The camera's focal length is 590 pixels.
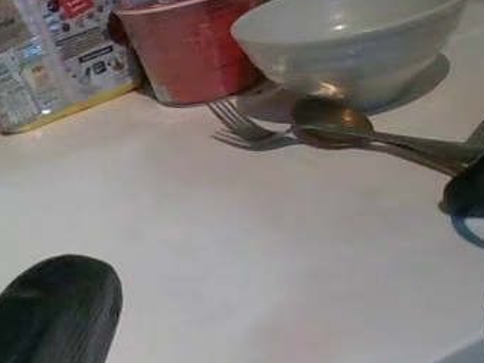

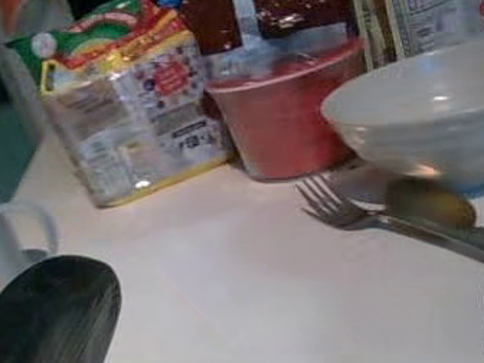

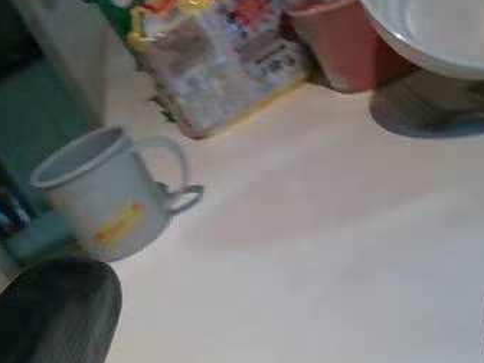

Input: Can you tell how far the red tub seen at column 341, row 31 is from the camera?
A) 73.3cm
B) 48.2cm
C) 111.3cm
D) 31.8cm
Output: B
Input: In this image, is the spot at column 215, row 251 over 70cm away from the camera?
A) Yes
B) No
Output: B
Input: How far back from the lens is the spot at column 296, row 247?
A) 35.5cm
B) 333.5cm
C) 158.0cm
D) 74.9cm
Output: A
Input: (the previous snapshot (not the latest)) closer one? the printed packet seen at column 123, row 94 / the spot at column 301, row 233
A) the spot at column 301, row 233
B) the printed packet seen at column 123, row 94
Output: A
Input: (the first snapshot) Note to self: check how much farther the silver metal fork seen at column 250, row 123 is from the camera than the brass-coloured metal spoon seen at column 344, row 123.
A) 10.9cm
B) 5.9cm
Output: B
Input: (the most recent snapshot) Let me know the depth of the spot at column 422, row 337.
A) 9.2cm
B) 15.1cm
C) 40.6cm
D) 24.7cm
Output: D
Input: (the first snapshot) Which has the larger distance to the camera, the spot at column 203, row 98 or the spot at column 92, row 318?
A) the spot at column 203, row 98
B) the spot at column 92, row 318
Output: A
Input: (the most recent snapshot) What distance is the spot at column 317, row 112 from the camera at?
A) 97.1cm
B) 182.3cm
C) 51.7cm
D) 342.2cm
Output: C
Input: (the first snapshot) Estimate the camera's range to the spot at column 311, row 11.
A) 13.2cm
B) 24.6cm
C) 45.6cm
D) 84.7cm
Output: C
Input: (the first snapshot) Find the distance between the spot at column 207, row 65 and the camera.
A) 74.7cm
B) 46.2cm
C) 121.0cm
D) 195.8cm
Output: B
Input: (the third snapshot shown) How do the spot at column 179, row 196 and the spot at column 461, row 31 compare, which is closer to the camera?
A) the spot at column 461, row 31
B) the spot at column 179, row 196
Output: A
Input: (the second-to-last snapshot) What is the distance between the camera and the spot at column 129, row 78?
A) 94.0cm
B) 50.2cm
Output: B
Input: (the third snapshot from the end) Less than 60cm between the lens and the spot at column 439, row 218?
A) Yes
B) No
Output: A
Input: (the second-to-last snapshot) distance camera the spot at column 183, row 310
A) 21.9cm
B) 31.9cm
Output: B
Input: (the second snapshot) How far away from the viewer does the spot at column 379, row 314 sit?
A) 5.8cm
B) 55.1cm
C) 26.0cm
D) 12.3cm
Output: C
